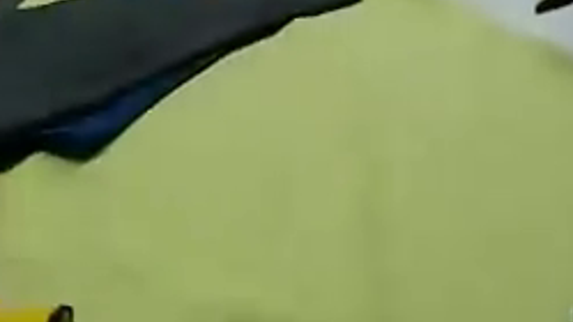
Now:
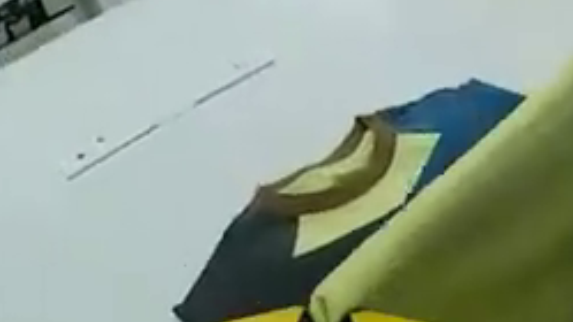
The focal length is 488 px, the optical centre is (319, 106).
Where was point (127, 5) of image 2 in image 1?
out of view
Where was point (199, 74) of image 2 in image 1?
out of view
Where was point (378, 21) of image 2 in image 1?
out of view
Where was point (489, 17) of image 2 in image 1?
out of view
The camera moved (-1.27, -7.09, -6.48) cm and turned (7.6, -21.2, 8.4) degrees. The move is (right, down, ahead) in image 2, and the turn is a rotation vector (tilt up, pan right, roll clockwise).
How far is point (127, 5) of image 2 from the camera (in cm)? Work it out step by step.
Same point in image 1: out of view, so can't triangulate
Estimated depth ≈ 101.7 cm
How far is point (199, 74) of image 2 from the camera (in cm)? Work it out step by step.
Same point in image 1: out of view, so can't triangulate
Estimated depth ≈ 62.5 cm
